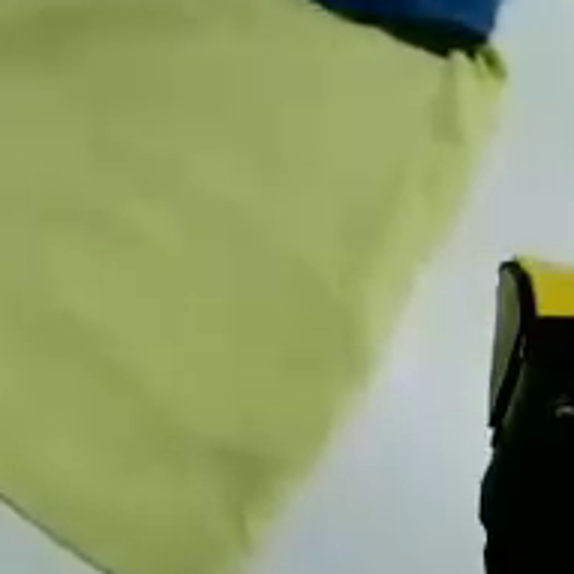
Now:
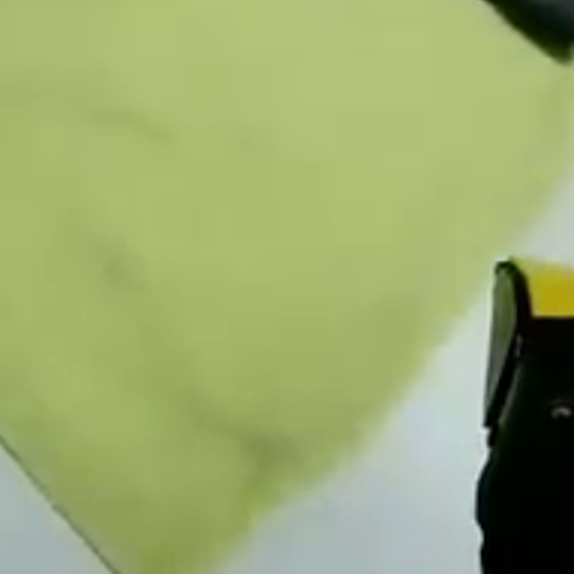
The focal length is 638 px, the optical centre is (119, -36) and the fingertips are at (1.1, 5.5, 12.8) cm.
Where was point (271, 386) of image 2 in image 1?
[235, 411]
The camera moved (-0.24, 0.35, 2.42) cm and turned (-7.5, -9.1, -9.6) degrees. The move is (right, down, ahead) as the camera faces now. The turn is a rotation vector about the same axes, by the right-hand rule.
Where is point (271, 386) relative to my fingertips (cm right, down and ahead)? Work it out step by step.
In image 1: (235, 411)
Lens distortion: too large to triangulate
Depth ≈ 13.8 cm
Right of the camera ≈ 4.0 cm
Down from the camera ≈ 11.1 cm
From the fingertips = (right, down, depth) − fingertips = (4.0, 11.1, 13.8) − (1.1, 5.5, 12.8) = (2.9, 5.6, 1.0) cm
Between the fingers? no
